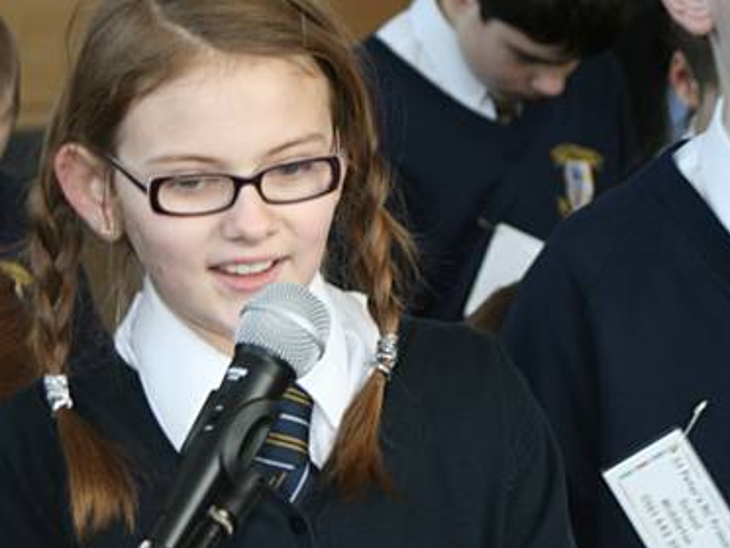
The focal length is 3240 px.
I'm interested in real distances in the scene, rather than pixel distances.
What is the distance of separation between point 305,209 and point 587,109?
2.89m

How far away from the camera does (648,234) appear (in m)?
3.42

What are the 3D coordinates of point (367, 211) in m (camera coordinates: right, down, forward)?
(0.00, -0.06, 3.12)

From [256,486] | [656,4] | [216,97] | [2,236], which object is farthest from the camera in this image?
[656,4]

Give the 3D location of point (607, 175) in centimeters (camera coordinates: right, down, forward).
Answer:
(42, -17, 557)

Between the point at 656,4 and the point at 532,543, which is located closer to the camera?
the point at 532,543

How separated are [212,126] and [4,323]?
39.2 inches

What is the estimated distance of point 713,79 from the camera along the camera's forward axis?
4758 mm

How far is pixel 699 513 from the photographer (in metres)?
3.23

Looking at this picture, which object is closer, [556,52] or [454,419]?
[454,419]

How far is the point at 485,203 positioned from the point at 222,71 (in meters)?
2.45

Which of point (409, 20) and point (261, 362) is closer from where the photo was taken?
point (261, 362)

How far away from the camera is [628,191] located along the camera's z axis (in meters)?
3.50

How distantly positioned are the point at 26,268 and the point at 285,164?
5.23 ft

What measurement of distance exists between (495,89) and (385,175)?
2252 millimetres

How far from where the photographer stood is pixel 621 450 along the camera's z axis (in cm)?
331

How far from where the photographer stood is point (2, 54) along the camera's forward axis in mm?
5042

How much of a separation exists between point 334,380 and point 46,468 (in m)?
0.27

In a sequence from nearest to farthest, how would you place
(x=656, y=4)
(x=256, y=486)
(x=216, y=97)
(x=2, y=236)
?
(x=256, y=486) < (x=216, y=97) < (x=2, y=236) < (x=656, y=4)

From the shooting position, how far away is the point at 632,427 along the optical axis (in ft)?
10.9

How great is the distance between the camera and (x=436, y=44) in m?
5.38

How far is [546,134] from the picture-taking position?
547 cm

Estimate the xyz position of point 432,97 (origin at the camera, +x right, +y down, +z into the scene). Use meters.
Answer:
(0.11, -0.29, 5.34)
